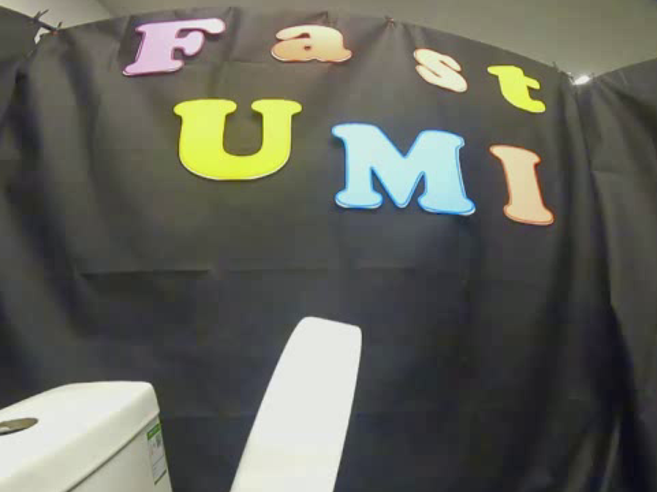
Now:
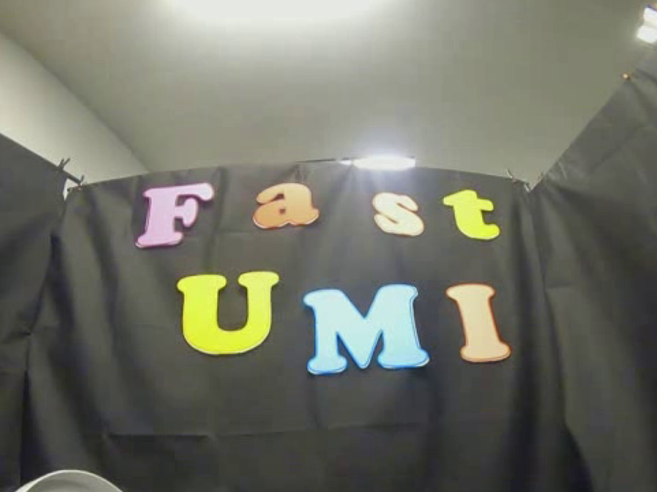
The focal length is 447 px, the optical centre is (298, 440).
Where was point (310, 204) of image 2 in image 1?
[341, 45]
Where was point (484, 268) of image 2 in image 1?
[529, 137]
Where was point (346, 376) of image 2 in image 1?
[380, 214]
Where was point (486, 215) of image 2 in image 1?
[532, 92]
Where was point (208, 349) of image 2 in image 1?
[211, 174]
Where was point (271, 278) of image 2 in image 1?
[292, 106]
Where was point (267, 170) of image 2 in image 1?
[288, 13]
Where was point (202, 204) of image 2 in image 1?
[209, 36]
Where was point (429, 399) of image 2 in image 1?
[471, 251]
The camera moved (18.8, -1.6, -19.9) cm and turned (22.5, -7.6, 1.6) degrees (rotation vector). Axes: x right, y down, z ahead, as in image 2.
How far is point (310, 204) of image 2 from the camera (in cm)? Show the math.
Match in image 1: (341, 45)
Lens distortion: too large to triangulate
Depth by eye ≈ 152.1 cm
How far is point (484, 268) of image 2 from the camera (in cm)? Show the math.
Match in image 1: (529, 137)
Lens distortion: too large to triangulate
Depth by eye ≈ 140.2 cm
